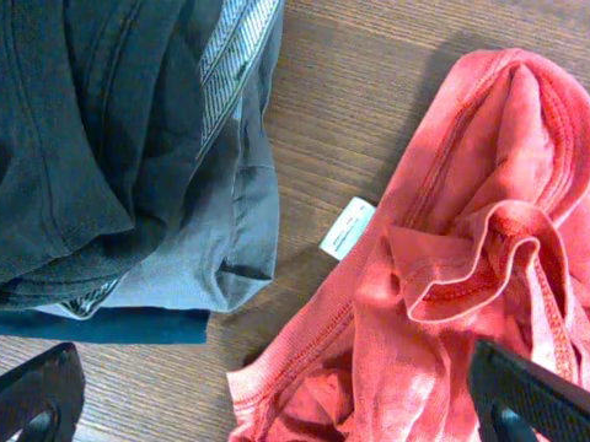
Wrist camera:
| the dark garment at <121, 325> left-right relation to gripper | Left |
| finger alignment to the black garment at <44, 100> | Left 86 millimetres; up 48 millimetres |
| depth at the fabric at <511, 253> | 150 millimetres |
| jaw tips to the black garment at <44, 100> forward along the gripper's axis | 80 millimetres |
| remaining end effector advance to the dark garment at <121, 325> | 74 millimetres |
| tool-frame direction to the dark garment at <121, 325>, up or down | Down |
